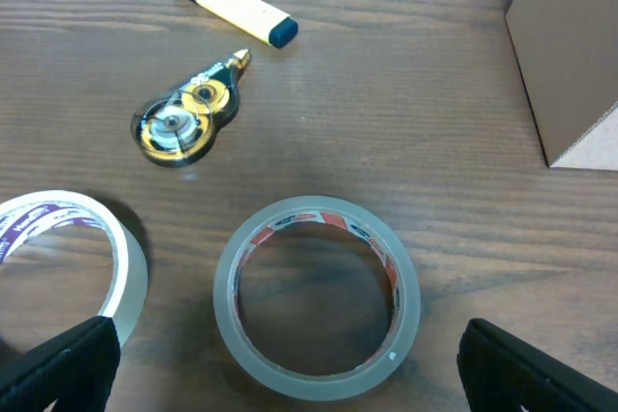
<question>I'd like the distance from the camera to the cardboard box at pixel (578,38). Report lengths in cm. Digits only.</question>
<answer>18.7</answer>
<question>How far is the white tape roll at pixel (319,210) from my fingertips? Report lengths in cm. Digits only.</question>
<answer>9.9</answer>
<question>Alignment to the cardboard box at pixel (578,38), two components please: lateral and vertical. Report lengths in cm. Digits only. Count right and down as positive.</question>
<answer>[15.0, -6.7]</answer>
